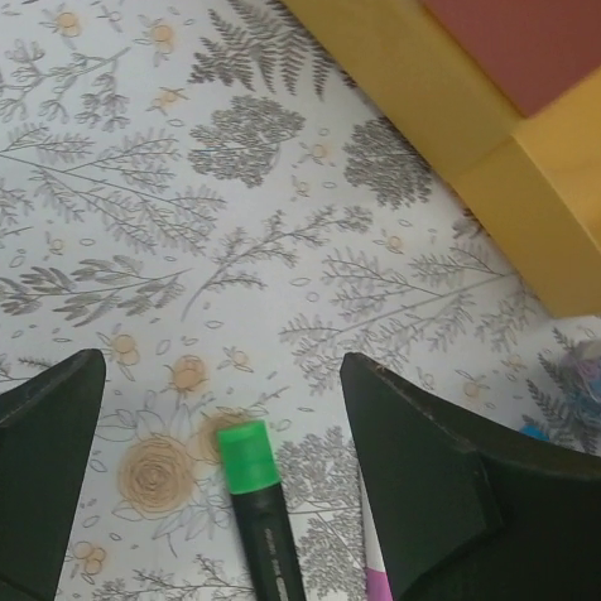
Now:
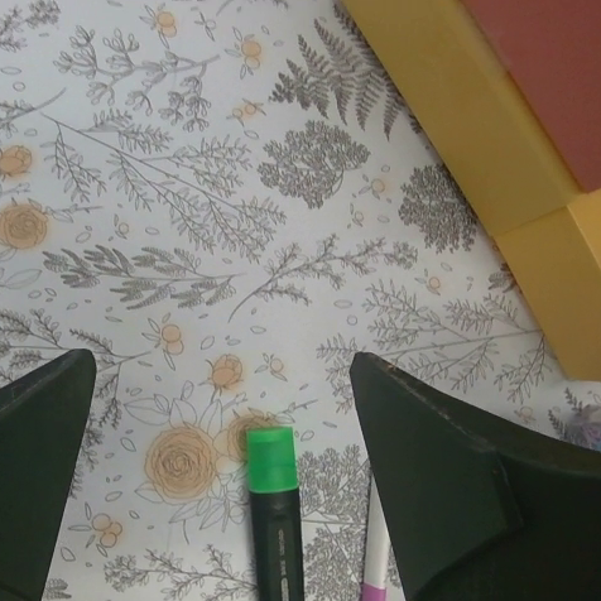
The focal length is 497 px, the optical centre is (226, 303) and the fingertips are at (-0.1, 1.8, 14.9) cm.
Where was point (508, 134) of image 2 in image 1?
[438, 71]
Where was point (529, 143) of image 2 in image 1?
[461, 76]
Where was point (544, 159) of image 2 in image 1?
[479, 90]
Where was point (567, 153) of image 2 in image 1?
[500, 79]
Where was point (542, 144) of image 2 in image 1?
[473, 75]
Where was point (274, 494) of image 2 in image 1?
[256, 492]
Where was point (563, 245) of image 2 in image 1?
[518, 178]
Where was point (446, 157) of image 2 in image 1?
[385, 107]
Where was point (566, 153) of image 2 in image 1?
[499, 79]
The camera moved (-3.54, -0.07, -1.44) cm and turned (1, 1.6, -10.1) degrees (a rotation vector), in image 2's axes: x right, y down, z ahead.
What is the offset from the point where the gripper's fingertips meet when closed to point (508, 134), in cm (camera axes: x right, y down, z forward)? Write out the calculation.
In image 1: (438, 71)
Lens distortion: small
Without the rotation = (438, 71) rotated by (-1, -1.6, 10.1) degrees = (456, 123)
Disparity in x = 456 - 508 = -52 px
Pixels from centre = 456 - 226 = 230 px
Depth = (focal length · move right - pixels from centre · move ahead) / disparity = (497 · (-3.54) - 230 · (-1.44)) / (-52) = (-1759.38 - (-331.2)) / (-52) = -1428.18 / (-52) = 27.5 cm
Right of the camera ≈ 15.8 cm
Down from the camera ≈ -9.5 cm
From the fingertips = (right, down, depth) - fingertips = (15.8, -9.5, 27.5) - (-0.1, 1.8, 14.9) = (15.9, -11.3, 12.6) cm
Would closing now pinch that exact spot? no
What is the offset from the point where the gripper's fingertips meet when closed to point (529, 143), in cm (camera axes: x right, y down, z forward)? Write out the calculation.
In image 1: (461, 76)
Lens distortion: small
Without the rotation = (461, 76) rotated by (-1, -1.6, 10.1) degrees = (477, 132)
Disparity in x = 477 - 529 = -52 px
Pixels from centre = 477 - 226 = 251 px
Depth = (focal length · move right - pixels from centre · move ahead) / disparity = (497 · (-3.54) - 251 · (-1.44)) / (-52) = (-1759.38 - (-361.44)) / (-52) = -1397.94 / (-52) = 26.9 cm
Right of the camera ≈ 16.7 cm
Down from the camera ≈ -8.8 cm
From the fingertips = (right, down, depth) - fingertips = (16.7, -8.8, 26.9) - (-0.1, 1.8, 14.9) = (16.8, -10.6, 12.0) cm
Would closing now pinch that exact spot? no
